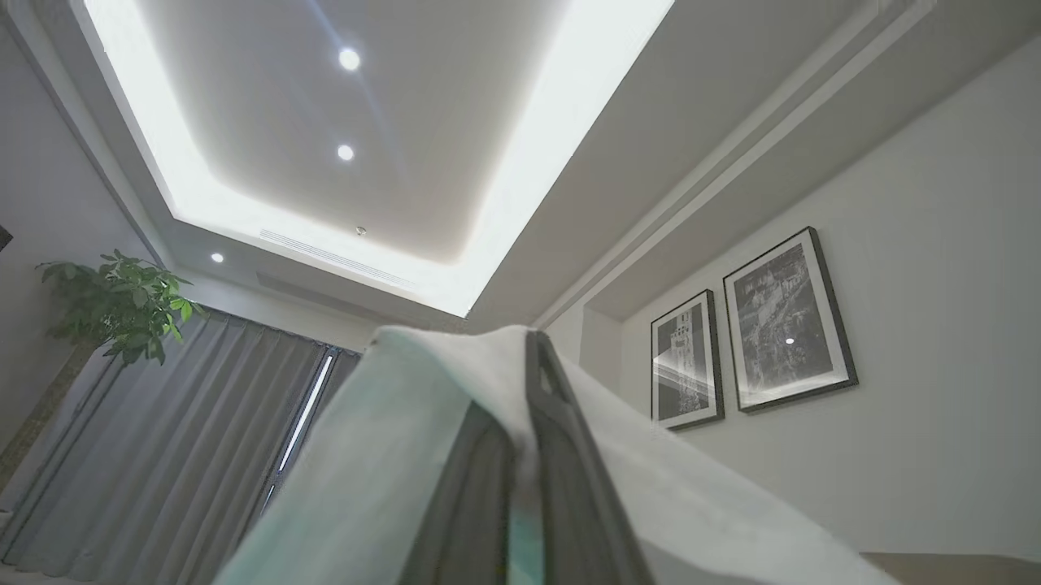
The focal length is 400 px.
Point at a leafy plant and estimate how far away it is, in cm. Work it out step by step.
Position in the image: (124, 303)
Edge pixels: (99, 346), (132, 257)
Size in the image = √((132 - 99)² + (346 - 257)²) = 95 px
Physical size ≈ 59.5 cm
Distance = focal length · physical size / size in the image = 400 · 59.5 / 95 = 250.5 cm
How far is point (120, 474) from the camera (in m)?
2.648
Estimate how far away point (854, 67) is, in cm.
122.7
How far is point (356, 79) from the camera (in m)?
1.851
